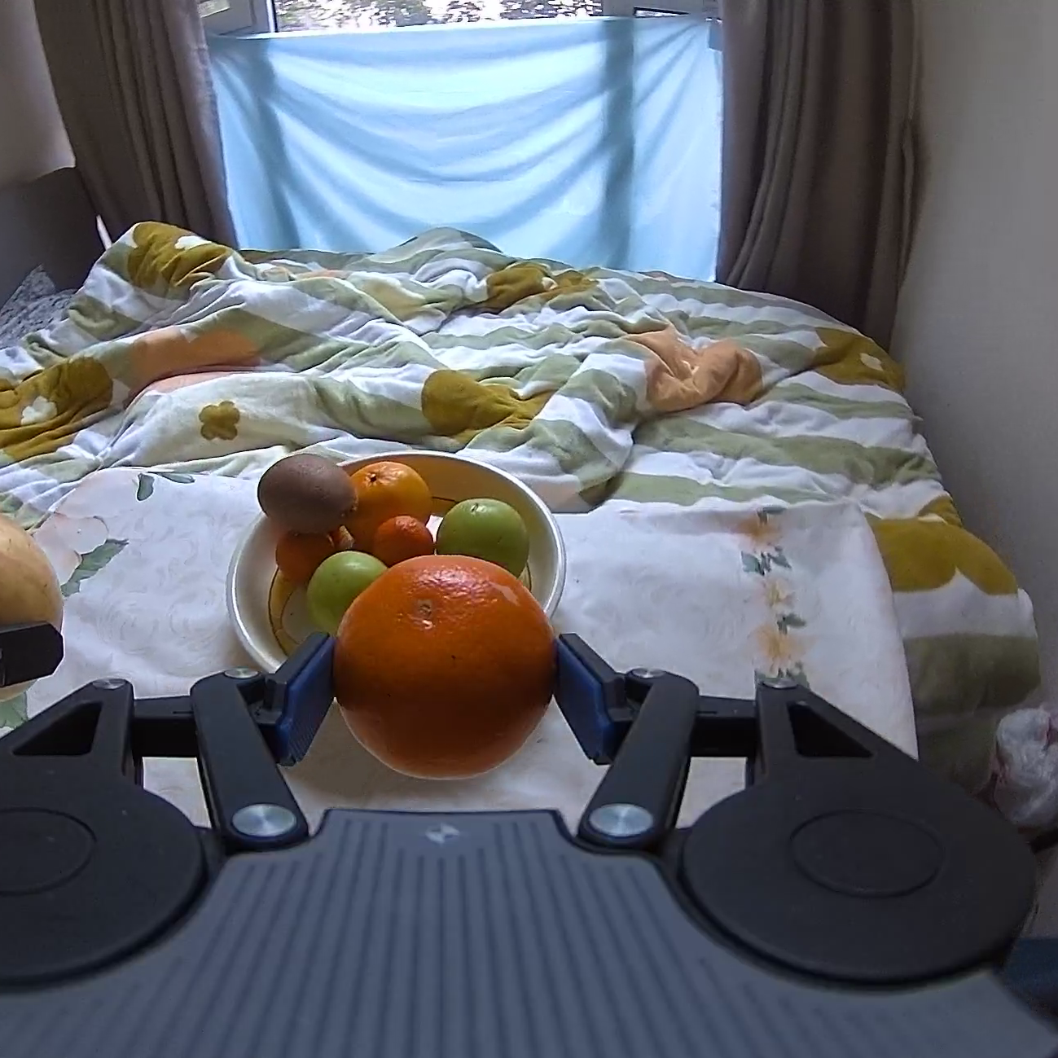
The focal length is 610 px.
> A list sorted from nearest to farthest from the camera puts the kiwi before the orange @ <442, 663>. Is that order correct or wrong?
wrong
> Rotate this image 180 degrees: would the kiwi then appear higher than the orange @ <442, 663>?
no
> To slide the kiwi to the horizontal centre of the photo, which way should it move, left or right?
right
